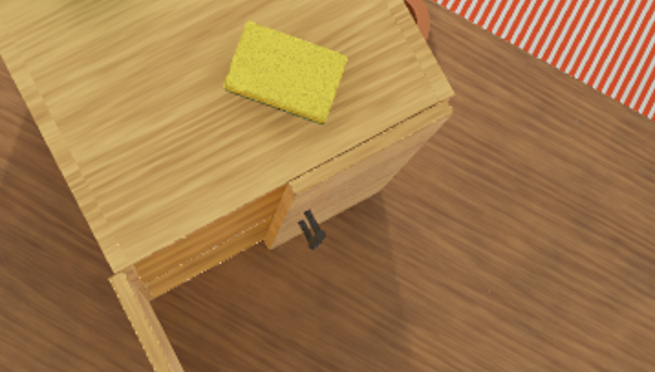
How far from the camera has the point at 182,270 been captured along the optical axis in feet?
6.33

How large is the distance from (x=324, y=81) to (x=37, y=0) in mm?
267

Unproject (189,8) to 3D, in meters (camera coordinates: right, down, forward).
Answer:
(-0.124, -0.159, 1.362)

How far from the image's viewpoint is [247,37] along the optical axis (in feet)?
4.38

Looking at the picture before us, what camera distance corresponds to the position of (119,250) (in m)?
1.33

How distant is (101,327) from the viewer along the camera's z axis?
1.93 meters

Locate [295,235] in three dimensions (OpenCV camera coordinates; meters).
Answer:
(-0.041, 0.063, 1.937)

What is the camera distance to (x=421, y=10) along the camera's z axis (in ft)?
6.51

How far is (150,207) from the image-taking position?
1.34m

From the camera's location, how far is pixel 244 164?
1.35 m

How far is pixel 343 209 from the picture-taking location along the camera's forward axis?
76.36 inches

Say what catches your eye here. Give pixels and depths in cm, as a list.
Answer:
- sponge [286,72]: 133.4 cm
